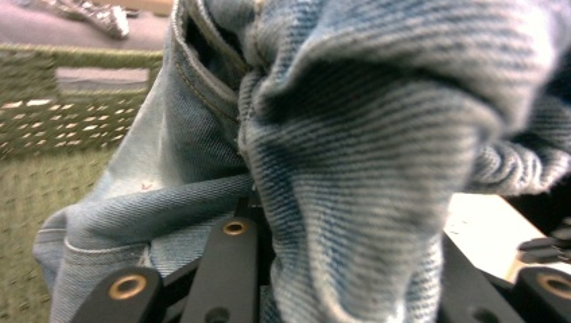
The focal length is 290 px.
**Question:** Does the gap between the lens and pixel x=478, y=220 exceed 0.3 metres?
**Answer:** yes

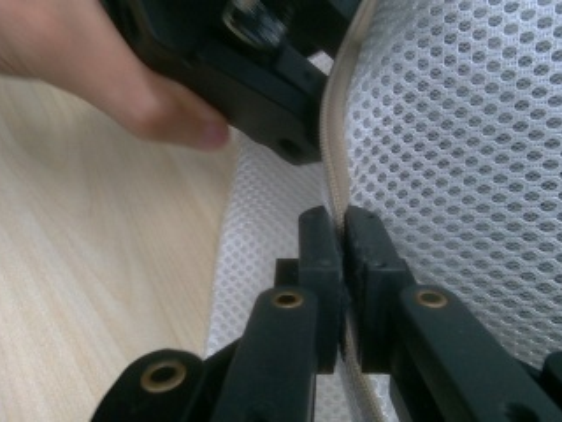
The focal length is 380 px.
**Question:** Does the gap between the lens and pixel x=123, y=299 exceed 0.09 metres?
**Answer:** yes

